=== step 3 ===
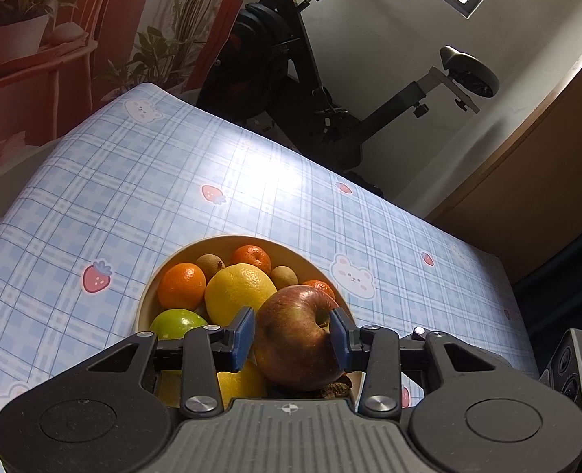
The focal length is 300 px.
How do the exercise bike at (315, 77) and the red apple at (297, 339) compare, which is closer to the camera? the red apple
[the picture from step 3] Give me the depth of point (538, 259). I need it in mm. approximately 609 millimetres
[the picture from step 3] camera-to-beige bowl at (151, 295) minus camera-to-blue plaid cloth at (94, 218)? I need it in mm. approximately -33 millimetres
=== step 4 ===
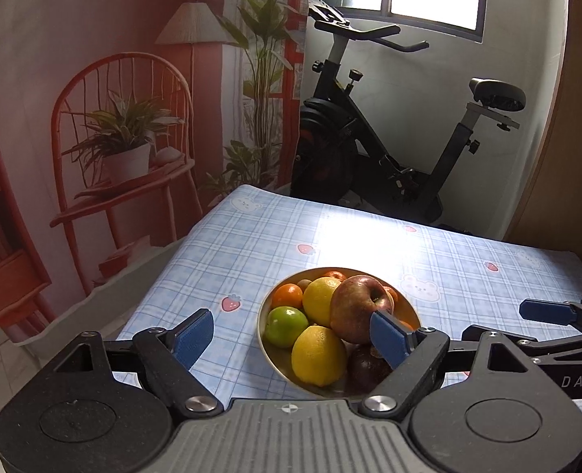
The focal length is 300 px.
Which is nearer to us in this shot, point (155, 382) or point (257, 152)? point (155, 382)
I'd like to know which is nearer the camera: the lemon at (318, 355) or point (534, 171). the lemon at (318, 355)
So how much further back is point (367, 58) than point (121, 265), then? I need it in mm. approximately 433 millimetres
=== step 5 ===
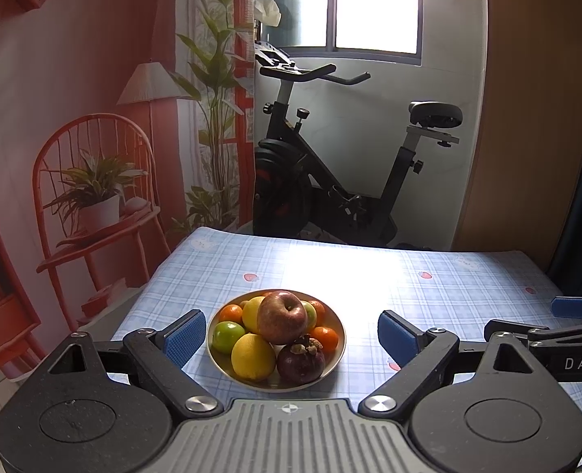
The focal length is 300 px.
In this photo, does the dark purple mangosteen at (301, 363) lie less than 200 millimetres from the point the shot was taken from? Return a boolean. false
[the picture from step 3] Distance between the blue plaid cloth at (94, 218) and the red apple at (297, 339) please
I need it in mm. approximately 215 millimetres
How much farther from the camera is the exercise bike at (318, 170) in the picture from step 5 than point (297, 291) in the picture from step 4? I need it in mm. 907 millimetres
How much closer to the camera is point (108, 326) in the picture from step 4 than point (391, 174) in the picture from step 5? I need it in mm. 301 millimetres
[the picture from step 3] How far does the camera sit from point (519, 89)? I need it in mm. approximately 665 millimetres
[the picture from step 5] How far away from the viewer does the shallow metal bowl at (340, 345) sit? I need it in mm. approximately 391 millimetres
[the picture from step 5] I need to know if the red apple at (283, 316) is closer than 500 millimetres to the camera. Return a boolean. true
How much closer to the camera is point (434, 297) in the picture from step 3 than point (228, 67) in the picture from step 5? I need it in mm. 580 millimetres
